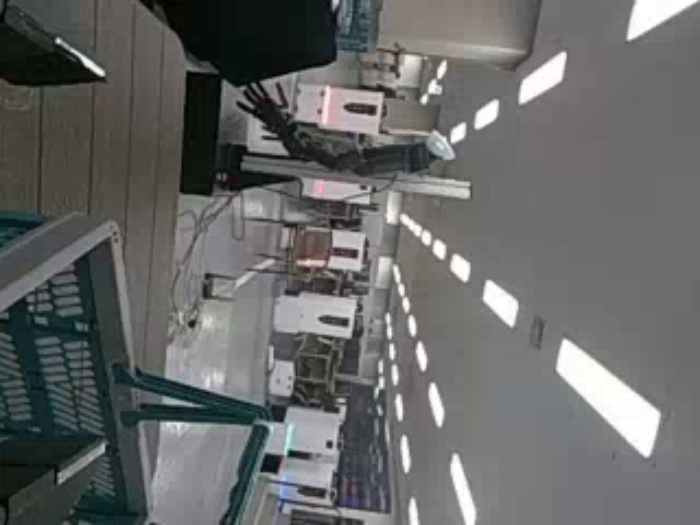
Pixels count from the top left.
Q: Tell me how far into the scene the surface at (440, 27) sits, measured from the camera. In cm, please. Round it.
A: 438 centimetres
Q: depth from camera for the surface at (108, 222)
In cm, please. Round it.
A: 30 centimetres
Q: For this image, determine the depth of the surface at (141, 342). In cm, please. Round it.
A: 71 centimetres
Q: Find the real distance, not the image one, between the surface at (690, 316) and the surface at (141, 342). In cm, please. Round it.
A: 266 centimetres
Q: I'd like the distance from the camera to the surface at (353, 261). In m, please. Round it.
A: 6.11 metres
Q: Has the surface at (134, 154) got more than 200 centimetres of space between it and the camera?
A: no
